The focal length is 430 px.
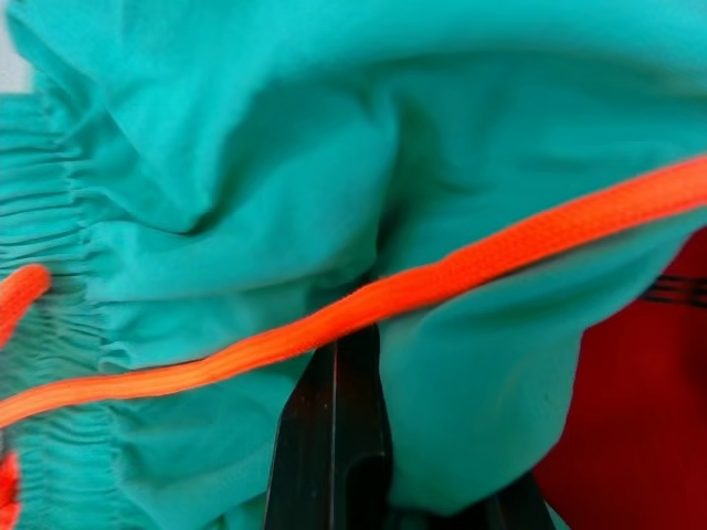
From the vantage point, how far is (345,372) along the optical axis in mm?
63

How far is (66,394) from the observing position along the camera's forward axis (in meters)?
0.096

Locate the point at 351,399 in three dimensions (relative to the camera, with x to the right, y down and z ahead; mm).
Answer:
(0, 19, 61)

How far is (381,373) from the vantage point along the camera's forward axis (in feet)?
0.204

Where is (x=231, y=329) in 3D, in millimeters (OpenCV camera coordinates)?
(-24, 13, 83)

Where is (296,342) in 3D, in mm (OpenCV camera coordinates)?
(-9, 13, 69)

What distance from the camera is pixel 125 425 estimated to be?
95 mm

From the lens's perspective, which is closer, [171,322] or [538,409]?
[538,409]

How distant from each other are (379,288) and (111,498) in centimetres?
8.3

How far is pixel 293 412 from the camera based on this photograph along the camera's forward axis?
63 millimetres

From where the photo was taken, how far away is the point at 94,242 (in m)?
0.093

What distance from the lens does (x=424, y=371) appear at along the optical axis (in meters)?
0.060

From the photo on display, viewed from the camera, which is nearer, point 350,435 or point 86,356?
point 350,435

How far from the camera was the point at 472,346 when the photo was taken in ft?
0.195

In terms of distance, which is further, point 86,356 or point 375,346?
point 86,356

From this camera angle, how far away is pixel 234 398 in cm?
8.7

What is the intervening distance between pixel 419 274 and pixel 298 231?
0.82 inches
